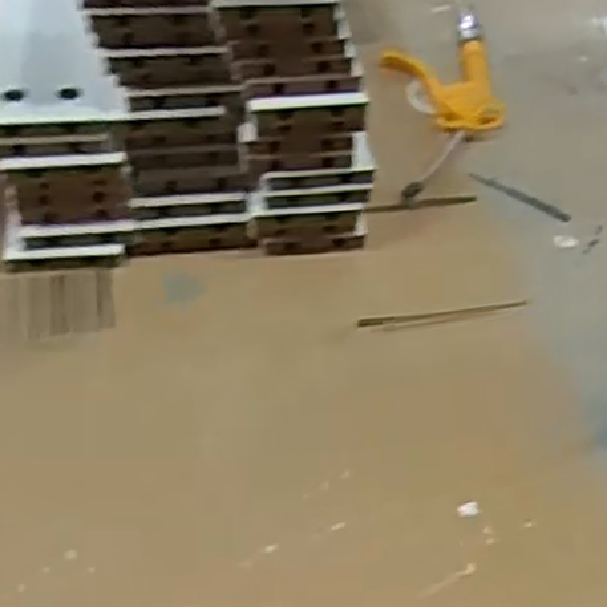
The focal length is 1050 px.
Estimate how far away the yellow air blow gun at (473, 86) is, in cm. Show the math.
Edge pixels: (457, 23), (504, 115)
True size ≈ 8.6 cm
Apparent size = √((504 − 457)² + (115 − 23)²) = 103 px
Distance from the camera = focal length × true size ÷ apparent size = 1050 × 8.6 ÷ 103 = 87.7 cm
